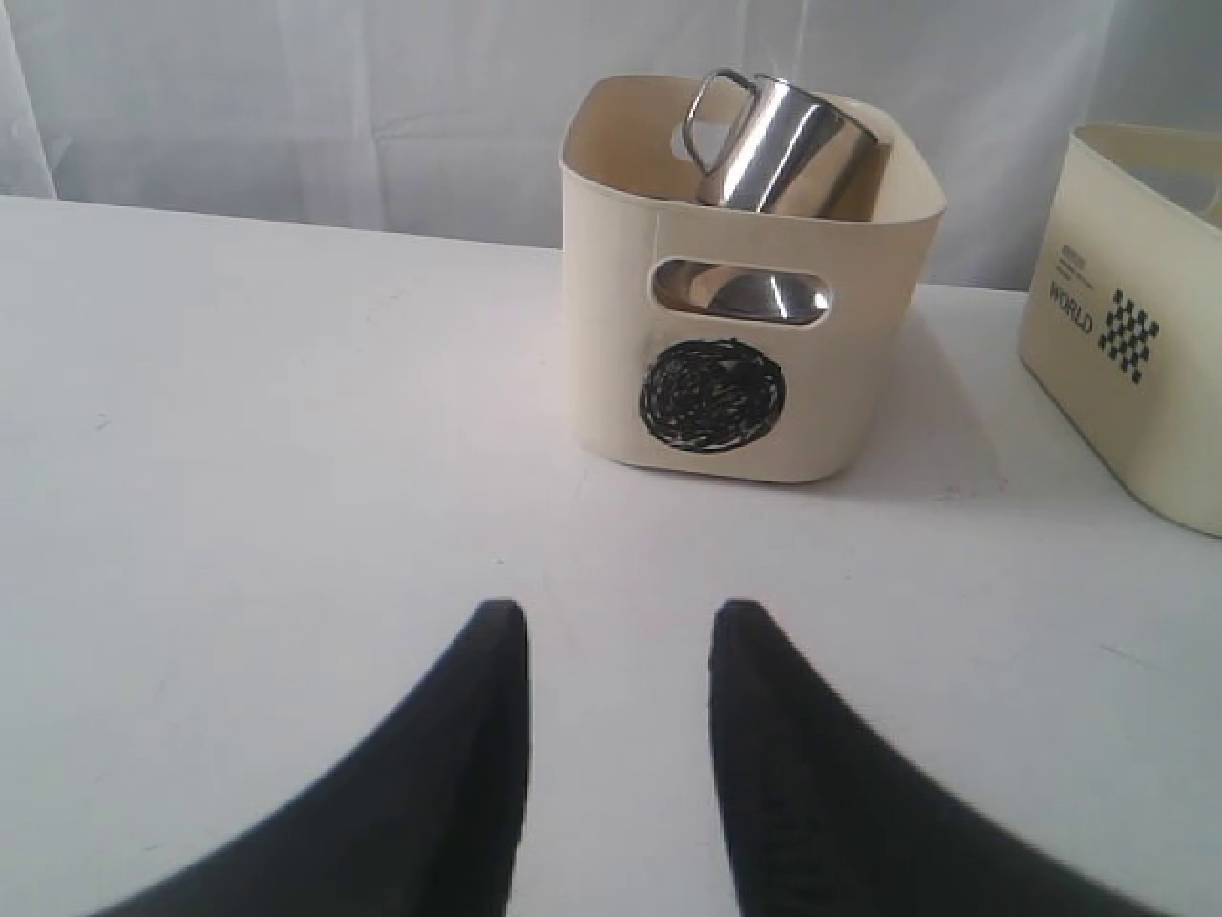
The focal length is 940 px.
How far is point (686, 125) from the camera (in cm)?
57.5
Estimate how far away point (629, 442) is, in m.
0.461
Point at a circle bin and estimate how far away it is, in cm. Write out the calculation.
Pixel: (684, 390)
Edges: (564, 261), (908, 301)
Size in pixels = √((908 - 564)² + (301 - 261)²) = 346 px
Physical size ≈ 15.5 cm
Distance = focal length · physical size / size in pixels = 940 · 15.5 / 346 = 42.1 cm
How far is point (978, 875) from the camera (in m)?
0.064
